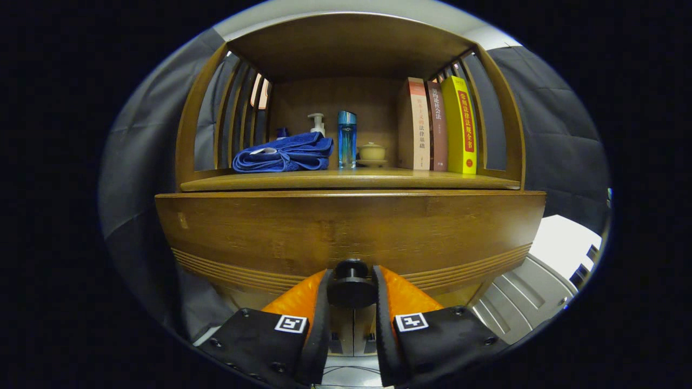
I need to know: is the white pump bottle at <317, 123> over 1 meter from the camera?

No.

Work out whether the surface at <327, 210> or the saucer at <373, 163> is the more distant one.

saucer at <373, 163>

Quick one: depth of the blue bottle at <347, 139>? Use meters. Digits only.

0.454

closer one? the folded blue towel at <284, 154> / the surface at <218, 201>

surface at <218, 201>

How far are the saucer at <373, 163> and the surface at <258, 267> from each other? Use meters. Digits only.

0.386

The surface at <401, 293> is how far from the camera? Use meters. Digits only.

0.102

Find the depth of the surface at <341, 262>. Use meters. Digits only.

0.150

